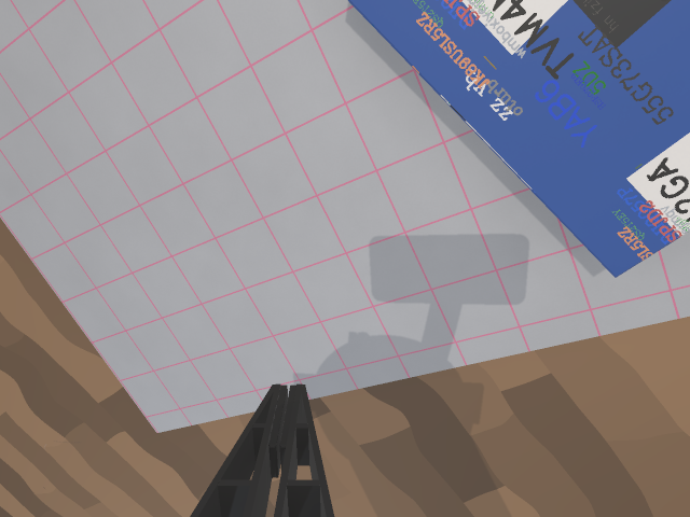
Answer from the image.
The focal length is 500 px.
the box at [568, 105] forward distance from tips along the gripper's pointing direction: 6 cm
planar gripper move to the surface at [68, 173]: left 14 cm / up 3 cm
fingertip centering move for the box: right 9 cm / up 8 cm
